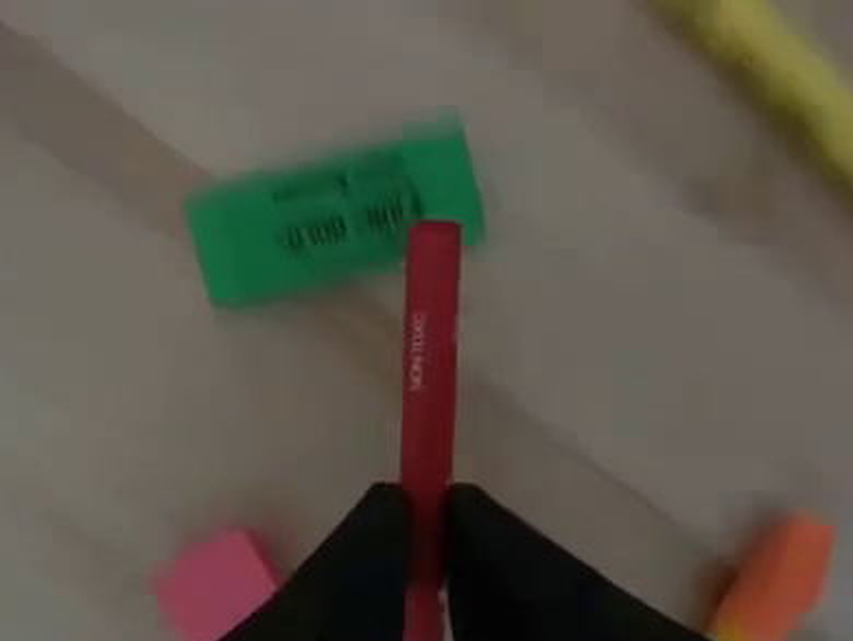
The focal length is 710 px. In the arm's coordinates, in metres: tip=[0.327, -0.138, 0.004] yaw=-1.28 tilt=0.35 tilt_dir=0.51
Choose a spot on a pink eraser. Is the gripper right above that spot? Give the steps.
Pink eraser: pixel (217, 589)
Going straight down, the gripper lands at: (436, 506)
Offset right in the image ~ -0.038 m
Offset up in the image ~ -0.014 m
Image right, in the arm's axes = (cos(yaw), sin(yaw)) = (cos(-1.28), sin(-1.28)) = (0.287, -0.958)
Image up, in the arm's axes = (-sin(yaw), cos(yaw)) = (0.958, 0.287)
Move = offset right * image right + offset up * image up = -0.038 * (0.287, -0.958) + (-0.014) * (0.958, 0.287) = (-0.024, 0.032) m
Target = tip + move = (0.327, -0.138) + (-0.024, 0.032) = (0.303, -0.106) m
Distance to move = sqrt((-0.024)**2 + 0.032**2) = 0.040 m
Lined up (within 0.02 m)? 0.040 >= 0.02, so no
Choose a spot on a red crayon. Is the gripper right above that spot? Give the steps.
Red crayon: pixel (427, 373)
Going straight down, the gripper lands at: (436, 506)
Offset right in the image ~ -0.001 m
Offset up in the image ~ 0.023 m
Image right, in the arm's axes = (cos(yaw), sin(yaw)) = (cos(-1.28), sin(-1.28)) = (0.287, -0.958)
Image up, in the arm's axes = (-sin(yaw), cos(yaw)) = (0.958, 0.287)
Move = offset right * image right + offset up * image up = -0.001 * (0.287, -0.958) + 0.023 * (0.958, 0.287) = (0.022, 0.008) m
Target = tip + move = (0.327, -0.138) + (0.022, 0.008) = (0.349, -0.130) m
Distance to move = sqrt(0.022**2 + 0.008**2) = 0.023 m
Lined up (within 0.02 m)? 0.023 >= 0.02, so no
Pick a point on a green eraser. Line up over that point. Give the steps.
Green eraser: pixel (335, 211)
Going straight down, the gripper lands at: (436, 506)
Offset right in the image ~ -0.017 m
Offset up in the image ~ 0.051 m
Image right, in the arm's axes = (cos(yaw), sin(yaw)) = (cos(-1.28), sin(-1.28)) = (0.287, -0.958)
Image up, in the arm's axes = (-sin(yaw), cos(yaw)) = (0.958, 0.287)
Move = offset right * image right + offset up * image up = -0.017 * (0.287, -0.958) + 0.051 * (0.958, 0.287) = (0.044, 0.031) m
Target = tip + move = (0.327, -0.138) + (0.044, 0.031) = (0.371, -0.107) m
Distance to move = sqrt(0.044**2 + 0.031**2) = 0.054 m
Lined up to begin with (within 0.02 m)? 0.054 >= 0.02, so no
